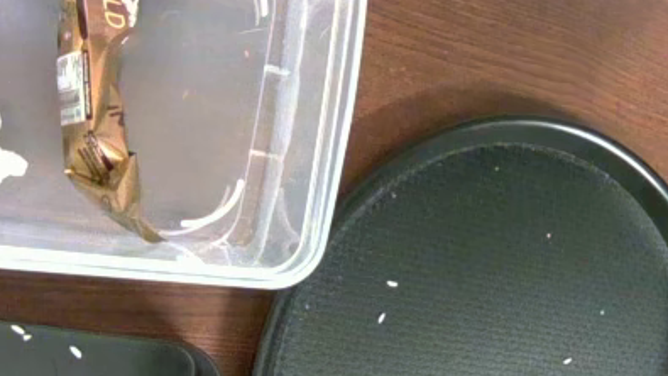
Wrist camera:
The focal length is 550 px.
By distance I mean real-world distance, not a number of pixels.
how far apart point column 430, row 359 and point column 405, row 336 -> 0.024 m
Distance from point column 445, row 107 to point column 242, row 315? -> 0.176 m
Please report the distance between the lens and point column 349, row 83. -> 0.218 m
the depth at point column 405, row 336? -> 0.325 m
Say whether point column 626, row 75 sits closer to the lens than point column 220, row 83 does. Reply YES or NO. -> NO
